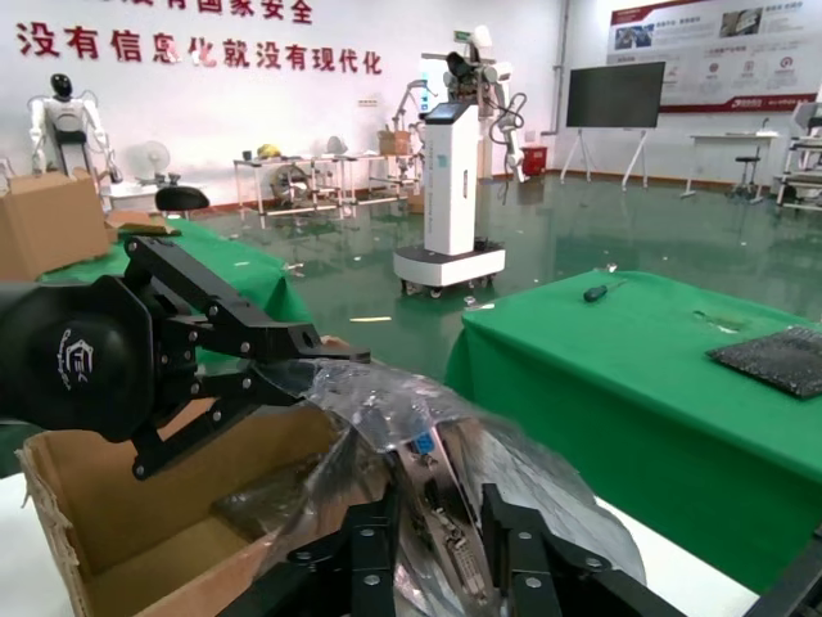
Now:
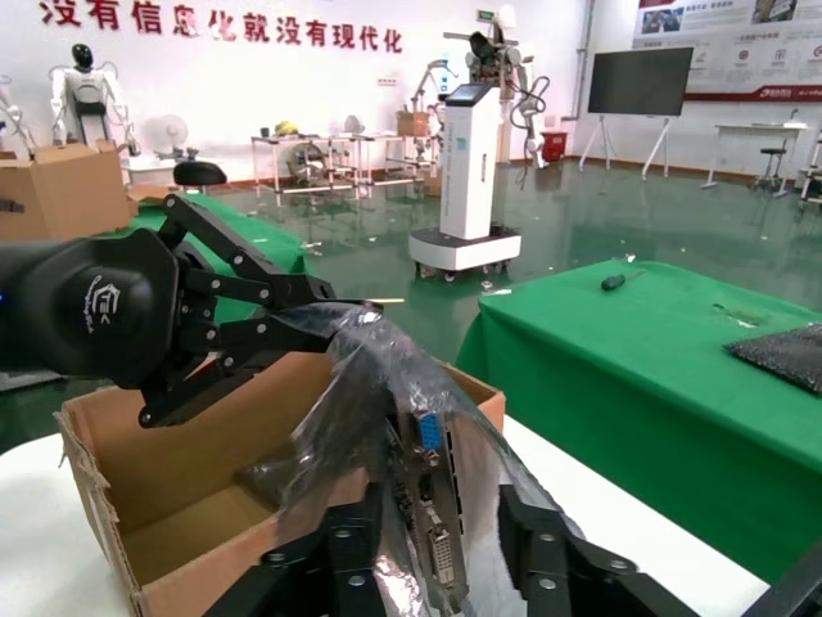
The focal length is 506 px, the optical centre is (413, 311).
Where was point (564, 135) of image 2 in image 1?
[544, 149]
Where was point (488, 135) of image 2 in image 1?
[468, 152]
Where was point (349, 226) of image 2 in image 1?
[335, 246]
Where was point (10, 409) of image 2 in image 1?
out of view
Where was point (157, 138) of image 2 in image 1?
[139, 164]
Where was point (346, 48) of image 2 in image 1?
[326, 71]
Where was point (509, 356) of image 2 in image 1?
[494, 371]
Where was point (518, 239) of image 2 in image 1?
[502, 253]
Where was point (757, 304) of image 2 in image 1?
[737, 309]
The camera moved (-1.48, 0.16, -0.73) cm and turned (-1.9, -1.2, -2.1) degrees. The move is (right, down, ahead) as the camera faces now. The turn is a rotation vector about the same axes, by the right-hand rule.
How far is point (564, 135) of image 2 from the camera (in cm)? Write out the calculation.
Match in image 1: (544, 149)
Lens distortion: small
Corrected for the turn = (544, 149) rotated by (1.9, 1.2, 2.1) degrees = (563, 135)
Parallax in x = 563 - 564 = -1 px, too small to triangulate
Depth by eye ~ 739.1 cm
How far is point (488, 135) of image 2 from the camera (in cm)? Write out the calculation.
Match in image 1: (468, 152)
Lens distortion: small
Corrected for the turn = (468, 152) rotated by (1.9, 1.2, 2.1) degrees = (486, 135)
Parallax in x = 486 - 488 = -2 px, too small to triangulate
Depth by eye ~ 304.3 cm
